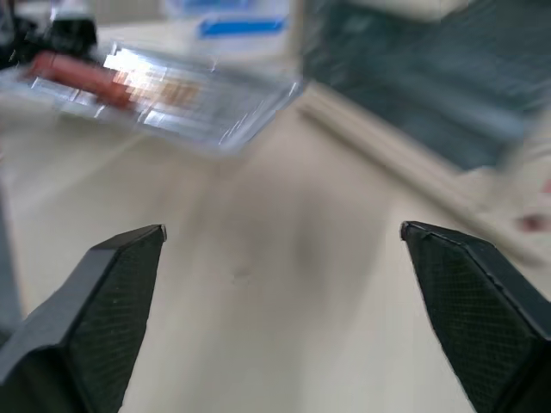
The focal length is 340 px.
**From the camera, how far is the point at 134,243? Measure in cm. Leave out the unit.**
8.1

**how far is the point at 414,237 from the point at 134,243 in real life
Measure in cm. Leave out the unit.**
7.5

**Which lies at the greater depth: the point at 500,224 or the point at 476,249?**
point at 500,224

